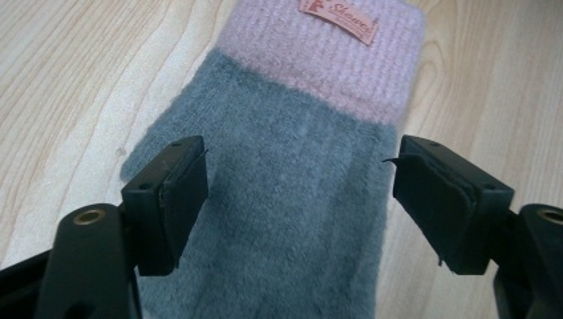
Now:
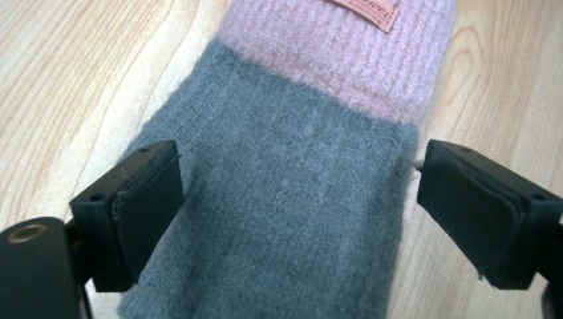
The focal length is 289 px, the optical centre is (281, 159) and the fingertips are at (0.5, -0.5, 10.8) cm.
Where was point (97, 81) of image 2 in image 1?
[93, 81]
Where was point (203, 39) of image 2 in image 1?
[195, 45]
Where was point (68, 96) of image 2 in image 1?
[65, 94]
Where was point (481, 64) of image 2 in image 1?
[443, 74]
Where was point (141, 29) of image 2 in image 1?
[136, 34]
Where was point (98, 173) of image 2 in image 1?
[94, 166]
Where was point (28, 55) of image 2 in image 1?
[26, 54]
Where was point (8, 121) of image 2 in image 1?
[5, 116]
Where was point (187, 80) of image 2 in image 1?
[190, 86]
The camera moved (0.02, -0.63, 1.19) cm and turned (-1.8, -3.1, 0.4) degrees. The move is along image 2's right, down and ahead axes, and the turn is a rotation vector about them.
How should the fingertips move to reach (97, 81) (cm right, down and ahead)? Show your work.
Same point in image 1: (93, 81)
Lens distortion: small
Corrected for the turn = (93, 81) rotated by (1.8, 3.1, -0.4) degrees = (112, 75)
Disparity in x = 112 - 97 = 15 px
Pixels from centre = 112 - 281 = -169 px
Depth = (focal length * move right - pixels from centre * move ahead) / disparity = (289 * 0.02 - (-169) * 1.19) / 15 = (5.78 - (-201.11)) / 15 = 206.89 / 15 = 13.8 cm
Right of the camera = (x - centre x) * depth / focal length = (97 - 281) * 13.8 / 289 = -8.8 cm
Down from the camera = (y - centre y) * depth / focal length = (81 - 159) * 13.8 / 289 = -3.7 cm
From the fingertips = (right, down, depth) - fingertips = (-8.8, -3.7, 13.8) - (0.5, -0.5, 10.8) = (-9.3, -3.2, 3.0) cm
Would closing now pinch that exact spot? no
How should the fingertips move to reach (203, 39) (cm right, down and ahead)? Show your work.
Same point in image 1: (195, 45)
Lens distortion: small
Corrected for the turn = (195, 45) rotated by (1.8, 3.1, -0.4) degrees = (210, 37)
Disparity in x = 210 - 203 = 7 px, too small to triangulate
Depth ≈ 13.8 cm
Right of the camera = (x - centre x) * depth / focal length = (203 - 281) * 13.8 / 289 = -3.7 cm
Down from the camera = (y - centre y) * depth / focal length = (39 - 159) * 13.8 / 289 = -5.7 cm
From the fingertips = (right, down, depth) - fingertips = (-3.7, -5.7, 13.8) - (0.5, -0.5, 10.8) = (-4.2, -5.2, 3.0) cm
Would closing now pinch that exact spot? no
